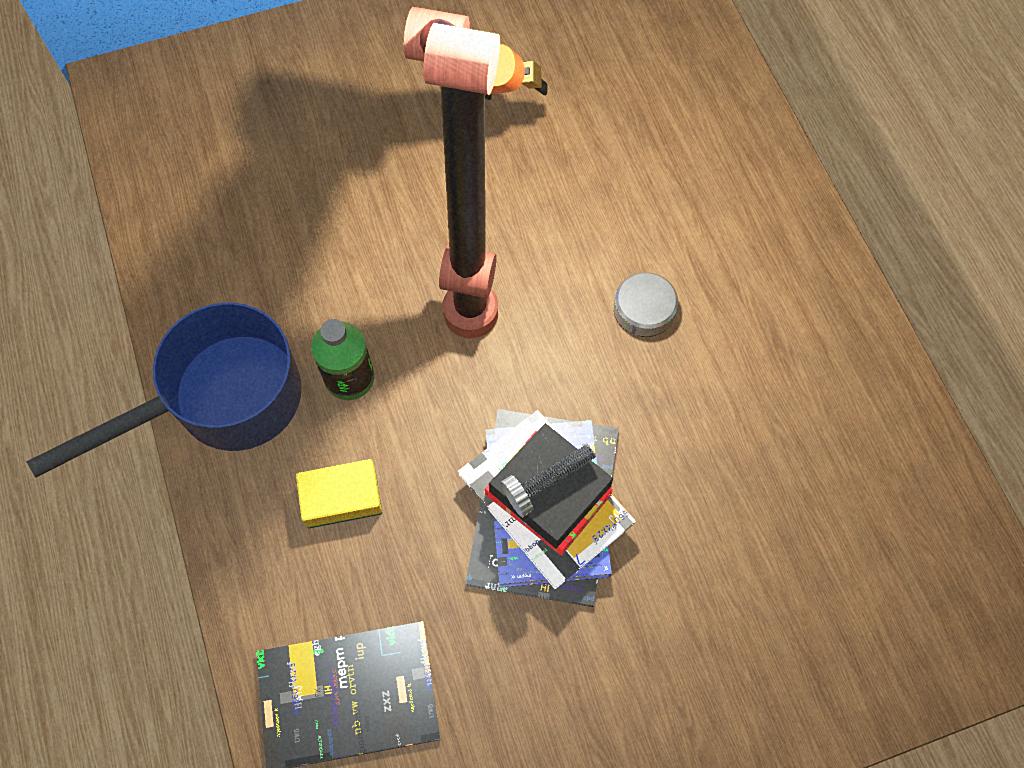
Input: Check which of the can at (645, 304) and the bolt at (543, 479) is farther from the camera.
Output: Of the can at (645, 304) and the bolt at (543, 479), the one sitting further away is the can.
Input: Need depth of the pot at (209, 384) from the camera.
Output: From the viewpoint of this photo, the pot at (209, 384) is 1.41 metres away.
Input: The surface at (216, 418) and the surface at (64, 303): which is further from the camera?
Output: Of the surface at (216, 418) and the surface at (64, 303), the more distant from the viewpoint is the surface at (64, 303).
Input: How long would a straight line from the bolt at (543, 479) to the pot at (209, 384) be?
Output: Straight-line distance, the bolt at (543, 479) to the pot at (209, 384): 0.49 metres.
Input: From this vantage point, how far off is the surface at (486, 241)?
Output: The surface at (486, 241) appears at a camera distance of 1.50 metres.
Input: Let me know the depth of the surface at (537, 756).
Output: The estimated depth of the surface at (537, 756) from the camera is 1.24 metres.
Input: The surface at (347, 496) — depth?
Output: The distance from the camera to the surface at (347, 496) comes out to 1.31 metres.
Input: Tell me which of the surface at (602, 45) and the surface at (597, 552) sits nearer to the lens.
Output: When the surface at (602, 45) and the surface at (597, 552) are compared by distance to the camera, the closer is the surface at (597, 552).
